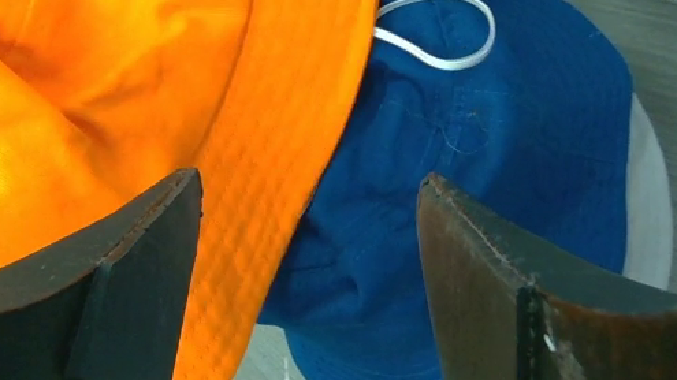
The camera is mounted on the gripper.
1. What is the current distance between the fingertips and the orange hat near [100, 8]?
9.8cm
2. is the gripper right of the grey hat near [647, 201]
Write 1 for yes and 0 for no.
0
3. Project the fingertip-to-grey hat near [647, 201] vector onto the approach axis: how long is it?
5.5cm
